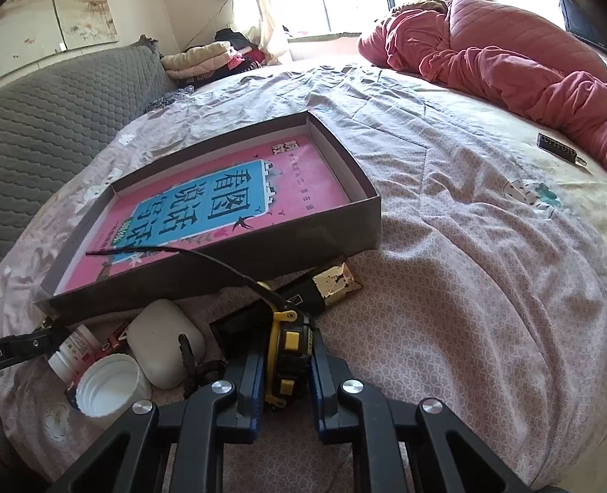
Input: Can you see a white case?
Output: Yes
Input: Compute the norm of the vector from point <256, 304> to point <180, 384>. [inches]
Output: It comes to 2.5 inches.
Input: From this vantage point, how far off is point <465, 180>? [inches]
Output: Around 8.0 inches.
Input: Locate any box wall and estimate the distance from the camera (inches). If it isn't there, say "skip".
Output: <291, 236>, 5.5 inches
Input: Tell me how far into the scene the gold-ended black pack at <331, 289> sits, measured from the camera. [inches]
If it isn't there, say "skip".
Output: Its depth is about 5.3 inches.
